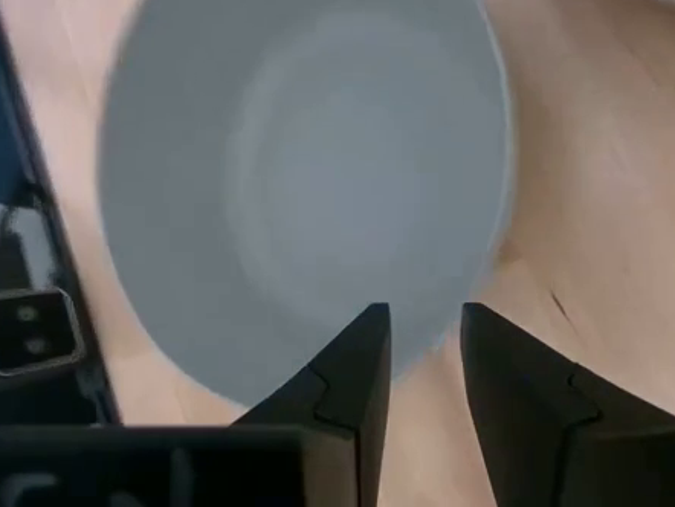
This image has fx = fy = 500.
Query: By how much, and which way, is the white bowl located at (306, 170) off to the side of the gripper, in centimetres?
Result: About 4.5 cm to the left, I think.
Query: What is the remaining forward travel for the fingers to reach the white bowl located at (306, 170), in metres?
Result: That'd be 0.110 m.
